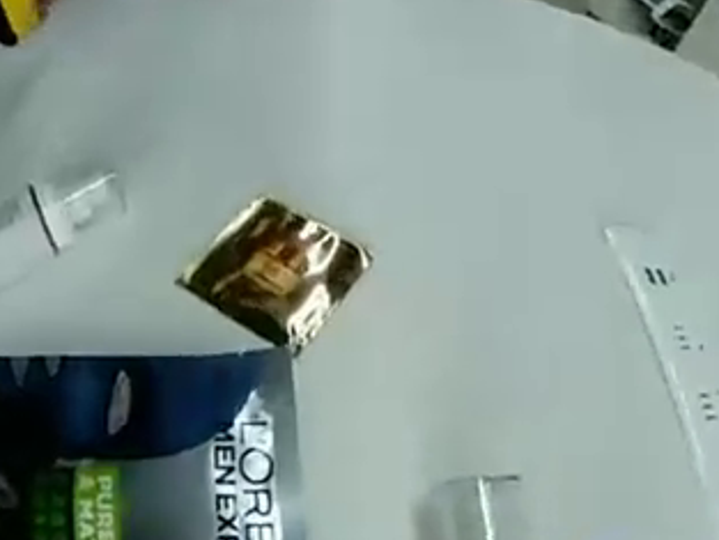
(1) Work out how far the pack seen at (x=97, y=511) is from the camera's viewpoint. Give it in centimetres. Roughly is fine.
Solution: Looks like 13 centimetres.
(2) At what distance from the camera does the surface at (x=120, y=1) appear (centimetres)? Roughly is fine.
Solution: About 39 centimetres.
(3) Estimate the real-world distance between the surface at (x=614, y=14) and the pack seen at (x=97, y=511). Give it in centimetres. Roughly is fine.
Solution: The distance is about 374 centimetres.
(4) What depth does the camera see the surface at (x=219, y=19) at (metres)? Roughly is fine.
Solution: It's 0.36 metres away.
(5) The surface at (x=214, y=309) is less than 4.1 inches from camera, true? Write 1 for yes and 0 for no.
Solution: 0
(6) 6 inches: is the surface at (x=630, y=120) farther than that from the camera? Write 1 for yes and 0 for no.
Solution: 1
